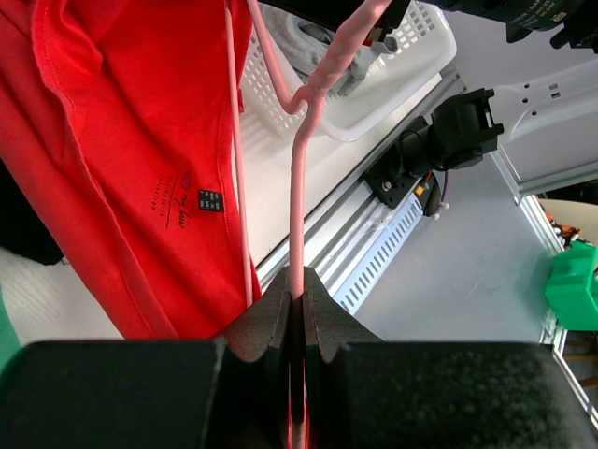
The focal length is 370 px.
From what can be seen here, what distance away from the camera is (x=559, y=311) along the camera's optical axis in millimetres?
757

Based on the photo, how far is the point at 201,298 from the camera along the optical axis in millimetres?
202

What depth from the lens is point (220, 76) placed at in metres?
0.261

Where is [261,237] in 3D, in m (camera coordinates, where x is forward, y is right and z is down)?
(0.403, -0.044, 0.007)

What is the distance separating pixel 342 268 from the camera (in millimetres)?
460

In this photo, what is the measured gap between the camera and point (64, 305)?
287 mm

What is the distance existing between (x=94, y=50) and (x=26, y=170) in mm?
98

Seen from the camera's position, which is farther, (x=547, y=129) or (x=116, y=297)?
(x=547, y=129)

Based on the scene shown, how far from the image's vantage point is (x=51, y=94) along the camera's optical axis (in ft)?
0.677

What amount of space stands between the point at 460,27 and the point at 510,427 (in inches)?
32.56

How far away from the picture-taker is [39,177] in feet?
0.640

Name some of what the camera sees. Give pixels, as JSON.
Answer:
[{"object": "pink hanger", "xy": [298, 187]}]

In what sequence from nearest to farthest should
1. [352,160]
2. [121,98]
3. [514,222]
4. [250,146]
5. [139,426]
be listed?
1. [139,426]
2. [121,98]
3. [250,146]
4. [352,160]
5. [514,222]

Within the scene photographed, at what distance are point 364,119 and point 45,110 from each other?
28.2 centimetres

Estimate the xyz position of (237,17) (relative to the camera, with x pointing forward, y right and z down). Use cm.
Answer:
(24.5, -4.3, -14.3)

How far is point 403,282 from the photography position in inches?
20.52

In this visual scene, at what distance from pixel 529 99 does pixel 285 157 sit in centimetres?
29.8

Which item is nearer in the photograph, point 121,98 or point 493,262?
point 121,98
